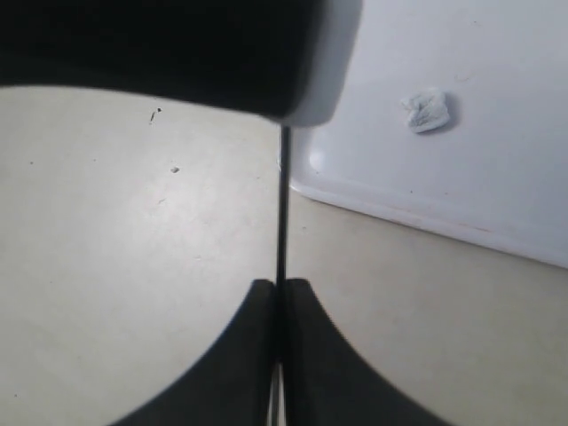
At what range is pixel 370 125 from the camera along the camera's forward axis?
0.282 meters

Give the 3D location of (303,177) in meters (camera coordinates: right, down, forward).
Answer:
(0.014, -0.012, 0.291)

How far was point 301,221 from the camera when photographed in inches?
11.25

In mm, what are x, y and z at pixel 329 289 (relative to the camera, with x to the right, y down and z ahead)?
(28, 57, 264)

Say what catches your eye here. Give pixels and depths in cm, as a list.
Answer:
- metal skewer [282,214]: 29.3 cm
- tray [461,53]: 26.9 cm

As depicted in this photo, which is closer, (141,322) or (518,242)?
(518,242)

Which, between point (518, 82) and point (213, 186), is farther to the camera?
point (213, 186)

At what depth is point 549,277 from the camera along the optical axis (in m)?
0.217

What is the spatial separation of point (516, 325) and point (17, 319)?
0.384 meters

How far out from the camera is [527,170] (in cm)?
23.4

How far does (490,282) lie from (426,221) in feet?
0.145

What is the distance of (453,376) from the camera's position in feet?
0.730

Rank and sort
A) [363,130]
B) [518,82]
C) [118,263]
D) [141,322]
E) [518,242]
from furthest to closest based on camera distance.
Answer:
[118,263] → [141,322] → [363,130] → [518,82] → [518,242]

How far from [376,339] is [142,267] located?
0.185 meters

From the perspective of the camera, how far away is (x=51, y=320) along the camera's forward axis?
36.3 cm

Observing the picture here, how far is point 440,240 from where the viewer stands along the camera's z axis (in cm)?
24.4

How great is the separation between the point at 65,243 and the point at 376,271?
274 mm

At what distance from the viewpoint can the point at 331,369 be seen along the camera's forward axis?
0.075 metres
